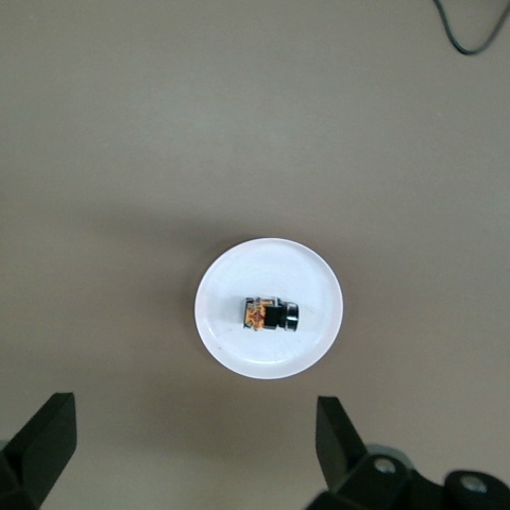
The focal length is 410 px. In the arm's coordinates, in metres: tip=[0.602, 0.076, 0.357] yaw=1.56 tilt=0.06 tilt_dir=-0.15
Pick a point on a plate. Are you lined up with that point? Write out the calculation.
Plate: at (260, 268)
Going straight down, the gripper lands at: (217, 258)
Offset right in the image ≈ 0.053 m
Offset up in the image ≈ -0.015 m
Image right, in the arm's axes = (cos(yaw), sin(yaw)) = (cos(1.56), sin(1.56)) = (0.011, 1.000)
Image up, in the arm's axes = (-sin(yaw), cos(yaw)) = (-1.000, 0.011)
Move = offset right * image right + offset up * image up = 0.053 * (0.011, 1.000) + (-0.015) * (-1.000, 0.011) = (0.016, 0.053) m
Target = tip + move = (0.602, 0.076) + (0.016, 0.053) = (0.618, 0.129) m
Distance to move = sqrt(0.016^2 + 0.053^2) = 0.055 m
Lined up (within 0.02 m)? 0.055 >= 0.02, so no
